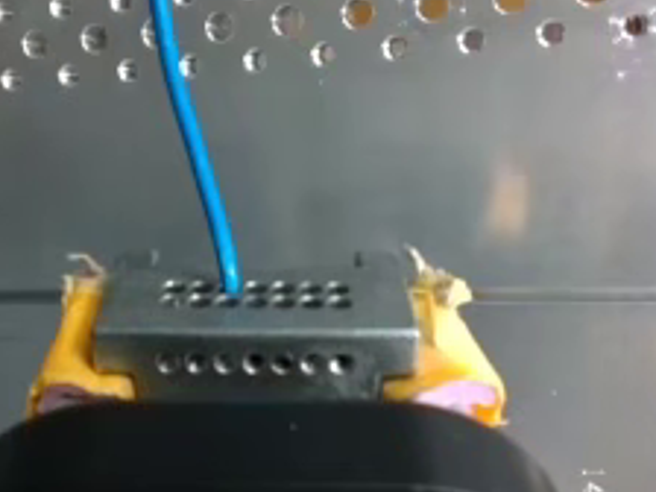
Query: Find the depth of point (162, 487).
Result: Roughly 3.0 inches.
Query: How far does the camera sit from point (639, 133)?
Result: The depth is 9.3 inches.
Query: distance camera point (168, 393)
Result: Roughly 4.6 inches.
